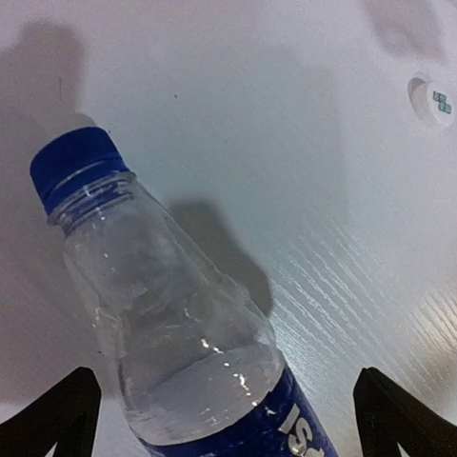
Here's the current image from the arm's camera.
What horizontal direction, left or right, takes the blue label to the blue cap at (85, 154) in this picture?
A) right
B) left
B
Should the gripper move down or up in the image to stay away from the blue cap at (85, 154)?
A) down
B) up
A
Which way does the blue label have to go in the picture to reach the blue cap at (85, 154)? Up or down?
A) up
B) down
A
